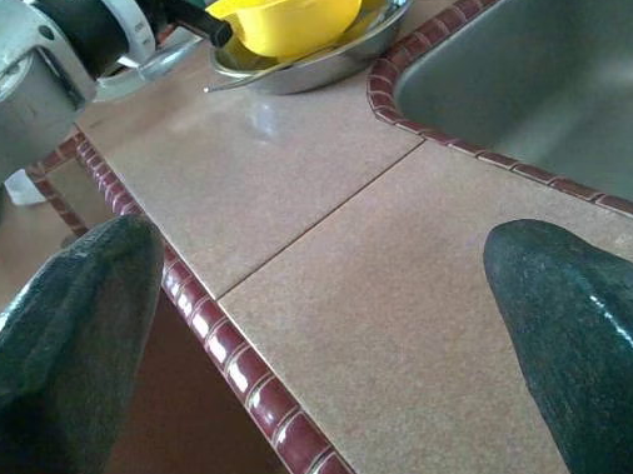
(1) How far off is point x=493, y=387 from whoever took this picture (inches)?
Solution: Estimated at 6.8 inches.
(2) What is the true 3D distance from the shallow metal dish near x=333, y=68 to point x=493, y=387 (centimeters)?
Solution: It's about 23.5 centimeters.
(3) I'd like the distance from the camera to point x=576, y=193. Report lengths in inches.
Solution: 8.7 inches or so.
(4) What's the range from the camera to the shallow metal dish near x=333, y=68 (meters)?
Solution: About 0.336 meters from the camera.
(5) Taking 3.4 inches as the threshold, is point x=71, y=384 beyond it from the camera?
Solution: nope
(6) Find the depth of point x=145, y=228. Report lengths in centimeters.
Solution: Somewhere near 9.3 centimeters.
